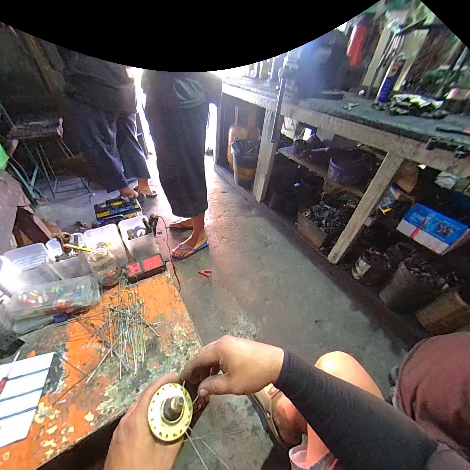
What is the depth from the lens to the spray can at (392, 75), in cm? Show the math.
Edge pixels: (402, 52), (380, 103)
Real span across the line of sight ≈ 30.7 cm
Apparent span = √((402 - 380)² + (103 - 52)²) = 56 px
Focal length ≈ 200 px
Depth = focal length · real span / apparent span = 200 · 30.7 / 56 = 109.6 cm
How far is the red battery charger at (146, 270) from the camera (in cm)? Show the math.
Edge pixels: (126, 275), (165, 261)
Real span across the line of sight ≈ 12.5 cm
Apparent span = √((165 - 126)² + (275 - 261)²) = 41 px
Depth = focal length · real span / apparent span = 200 · 12.5 / 41 = 61.0 cm
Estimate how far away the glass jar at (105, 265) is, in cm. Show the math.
Edge pixels: (95, 248), (113, 287)
Real span across the line of sight ≈ 11.7 cm
Apparent span = √((113 - 95)² + (287 - 248)²) = 43 px
Depth = focal length · real span / apparent span = 200 · 11.7 / 43 = 54.4 cm
